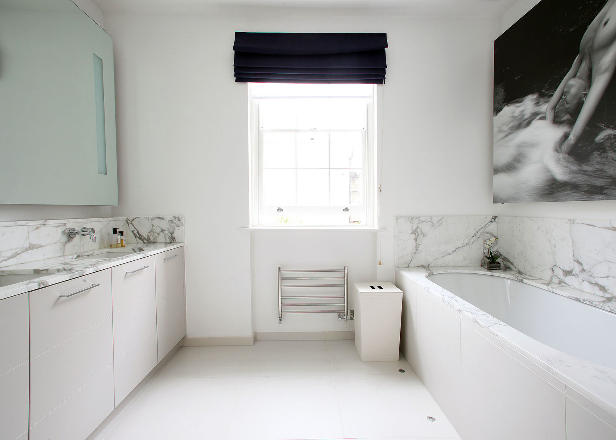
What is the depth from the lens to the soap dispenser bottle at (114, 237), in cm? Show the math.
Opposite edges: (114, 227), (114, 248)
Actual span across the line of sight: about 14.8 cm
Span in pixels = 248 - 227 = 21 px
Focal length: about 270 px
Distance = focal length * actual span / span in pixels = 270 * 14.8 / 21 = 190.3 cm
